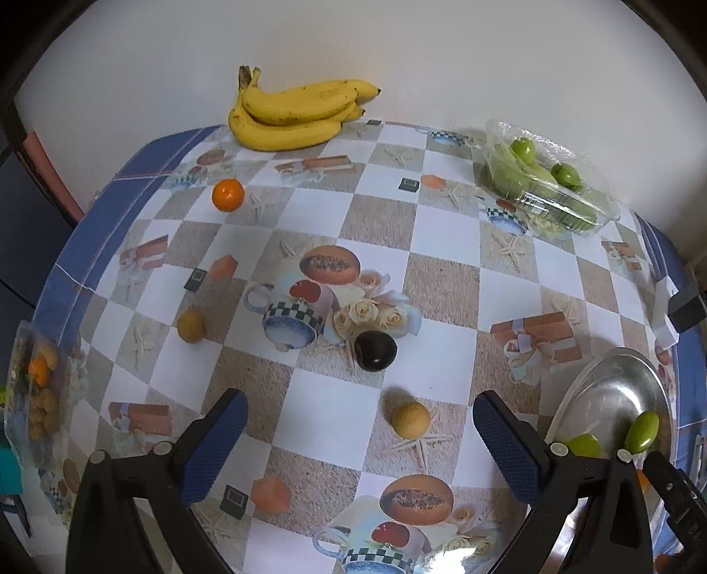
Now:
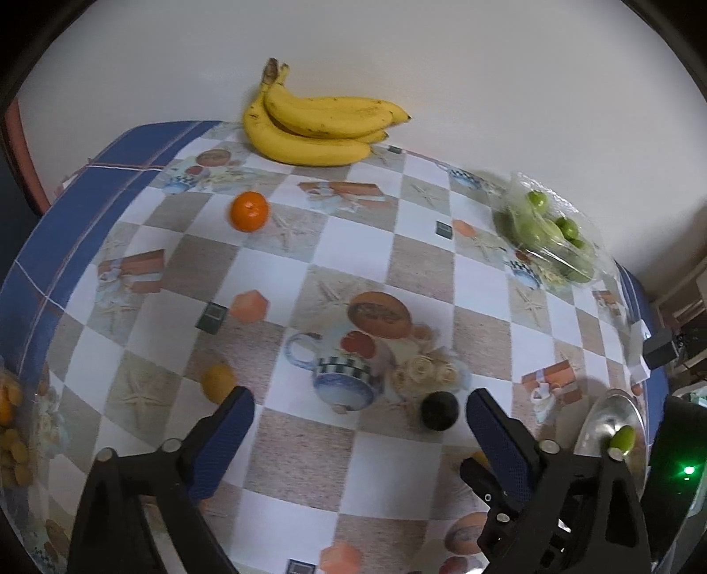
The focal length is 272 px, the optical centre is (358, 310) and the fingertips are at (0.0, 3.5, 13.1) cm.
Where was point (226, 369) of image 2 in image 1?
[200, 317]
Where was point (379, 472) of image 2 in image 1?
[312, 409]
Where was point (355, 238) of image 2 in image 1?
[316, 203]
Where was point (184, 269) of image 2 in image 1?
[180, 247]
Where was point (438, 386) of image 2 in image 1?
[380, 328]
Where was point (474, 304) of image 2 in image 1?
[435, 250]
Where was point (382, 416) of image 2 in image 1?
[320, 355]
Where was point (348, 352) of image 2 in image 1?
[294, 298]
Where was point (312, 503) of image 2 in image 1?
[249, 431]
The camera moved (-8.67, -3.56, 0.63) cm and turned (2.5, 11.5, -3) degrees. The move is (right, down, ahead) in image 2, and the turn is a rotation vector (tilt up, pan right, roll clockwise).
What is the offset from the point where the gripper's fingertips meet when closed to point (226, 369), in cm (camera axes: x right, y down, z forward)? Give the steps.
In image 1: (200, 317)
Lens distortion: too large to triangulate
Estimated depth ~ 15.9 cm
Right of the camera ~ -8.6 cm
Down from the camera ~ 3.8 cm
From the fingertips = (right, down, depth) - fingertips = (-8.6, 3.8, 15.9) - (0.0, 3.5, 13.1) = (-8.6, 0.3, 2.8) cm
If I closed now, would that point be between the fingertips? no
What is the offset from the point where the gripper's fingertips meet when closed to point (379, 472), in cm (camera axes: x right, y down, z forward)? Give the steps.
In image 1: (312, 409)
Lens distortion: large, but it has little effect on this depth
Without the rotation = (312, 409) rotated by (-2.5, -11.5, 3) degrees = (246, 425)
Disparity in x = 246 - 379 = -133 px
Pixels from centre = 246 - 358 = -112 px
Depth = (focal length * move right - pixels from centre * move ahead) / disparity = (272 * (-8.67) - (-112) * 0.63) / (-133) = (-2358.24 - (-70.56)) / (-133) = -2287.68 / (-133) = 17.2 cm
Right of the camera ~ 1.6 cm
Down from the camera ~ 11.8 cm
From the fingertips = (right, down, depth) - fingertips = (1.6, 11.8, 17.2) - (0.0, 3.5, 13.1) = (1.6, 8.3, 4.1) cm
If I closed now, would that point be between the fingertips? no
